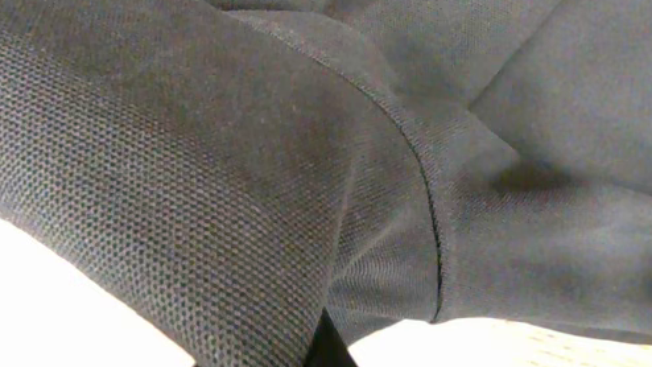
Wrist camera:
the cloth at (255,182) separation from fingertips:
3.1 cm
